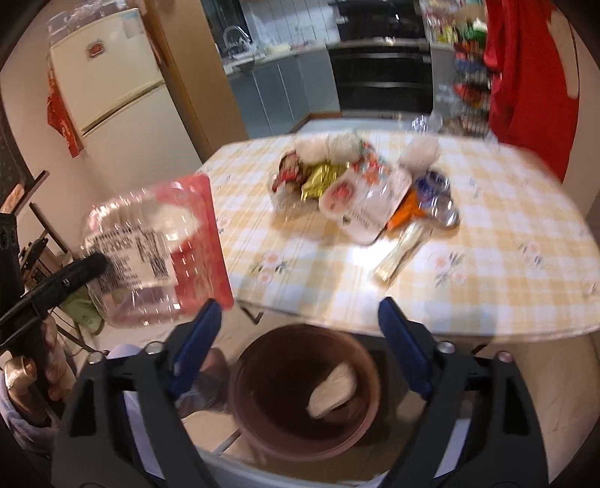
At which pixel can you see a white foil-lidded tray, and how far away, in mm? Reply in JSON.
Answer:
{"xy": [361, 206], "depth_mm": 365}

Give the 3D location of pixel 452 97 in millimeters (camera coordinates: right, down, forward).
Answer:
(1021, -962, 1076)

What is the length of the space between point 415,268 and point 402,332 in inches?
10.21

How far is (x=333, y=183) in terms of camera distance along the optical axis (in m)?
0.371

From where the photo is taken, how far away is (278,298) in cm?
33.3

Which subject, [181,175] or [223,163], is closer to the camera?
[223,163]

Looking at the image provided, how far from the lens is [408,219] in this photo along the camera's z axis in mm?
357

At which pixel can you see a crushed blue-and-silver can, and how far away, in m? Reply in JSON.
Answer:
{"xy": [436, 198], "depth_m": 0.337}

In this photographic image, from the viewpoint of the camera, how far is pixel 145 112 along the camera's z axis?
74.5 cm

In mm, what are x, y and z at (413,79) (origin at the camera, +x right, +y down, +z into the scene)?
(973, -1392, 1453)

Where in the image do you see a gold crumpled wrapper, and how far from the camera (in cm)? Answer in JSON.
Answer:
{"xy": [318, 180], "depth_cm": 38.8}

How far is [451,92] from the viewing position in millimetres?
1072

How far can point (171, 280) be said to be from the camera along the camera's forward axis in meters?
0.153

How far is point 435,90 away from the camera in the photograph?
1412 mm

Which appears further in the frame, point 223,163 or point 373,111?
point 373,111

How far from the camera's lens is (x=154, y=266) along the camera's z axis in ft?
0.480

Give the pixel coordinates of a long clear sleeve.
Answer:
(397, 255)

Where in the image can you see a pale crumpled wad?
[333, 390]

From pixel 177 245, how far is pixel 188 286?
3.4cm

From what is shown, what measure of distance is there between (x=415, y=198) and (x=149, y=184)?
3.473 feet

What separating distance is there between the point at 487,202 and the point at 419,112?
6.141ft

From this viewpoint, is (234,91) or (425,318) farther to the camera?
(234,91)
